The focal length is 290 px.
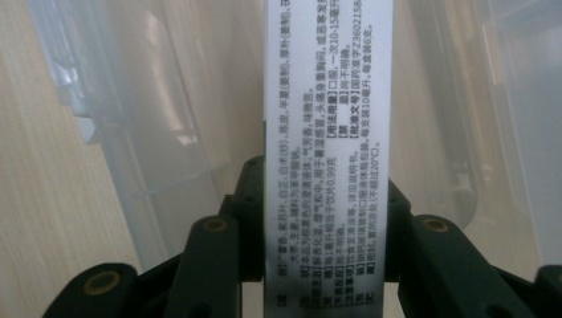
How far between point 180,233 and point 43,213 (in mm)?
92

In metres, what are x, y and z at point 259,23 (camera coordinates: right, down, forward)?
(-0.014, -0.089, 0.189)

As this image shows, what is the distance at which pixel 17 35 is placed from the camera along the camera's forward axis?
181mm

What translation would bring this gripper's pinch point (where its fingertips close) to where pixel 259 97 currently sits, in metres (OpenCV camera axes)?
(-0.023, -0.048, 0.081)

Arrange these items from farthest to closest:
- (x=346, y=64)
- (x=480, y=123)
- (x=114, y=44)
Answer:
(x=480, y=123) > (x=114, y=44) > (x=346, y=64)

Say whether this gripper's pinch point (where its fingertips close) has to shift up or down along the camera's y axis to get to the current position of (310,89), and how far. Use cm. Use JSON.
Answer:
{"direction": "up", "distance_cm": 2.3}

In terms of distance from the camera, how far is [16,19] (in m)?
0.18

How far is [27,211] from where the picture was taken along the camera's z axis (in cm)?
19.2

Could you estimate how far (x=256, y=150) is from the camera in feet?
0.65

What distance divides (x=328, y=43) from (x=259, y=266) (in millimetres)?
61

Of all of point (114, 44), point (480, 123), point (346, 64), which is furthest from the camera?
point (480, 123)

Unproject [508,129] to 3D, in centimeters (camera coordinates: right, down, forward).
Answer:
(16.4, -2.1, 20.6)

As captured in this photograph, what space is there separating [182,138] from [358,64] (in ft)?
0.49

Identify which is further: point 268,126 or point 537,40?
point 537,40

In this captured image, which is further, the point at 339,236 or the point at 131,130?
the point at 131,130

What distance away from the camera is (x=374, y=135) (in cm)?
7.0

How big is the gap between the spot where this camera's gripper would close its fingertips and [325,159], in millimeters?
43

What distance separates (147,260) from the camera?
7.90 inches

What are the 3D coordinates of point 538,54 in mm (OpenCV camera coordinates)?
(182, -73, 201)

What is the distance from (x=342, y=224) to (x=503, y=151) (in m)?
0.20

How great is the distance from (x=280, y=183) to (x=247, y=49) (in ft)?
0.48

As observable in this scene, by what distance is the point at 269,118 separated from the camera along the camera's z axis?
2.72 inches

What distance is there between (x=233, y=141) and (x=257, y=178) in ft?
0.34

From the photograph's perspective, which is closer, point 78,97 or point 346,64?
point 346,64

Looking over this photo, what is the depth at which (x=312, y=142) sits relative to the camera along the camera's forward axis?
2.74 inches

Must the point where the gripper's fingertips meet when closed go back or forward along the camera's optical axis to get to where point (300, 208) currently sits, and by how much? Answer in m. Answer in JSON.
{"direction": "back", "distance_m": 0.042}

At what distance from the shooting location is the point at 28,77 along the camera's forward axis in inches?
7.24
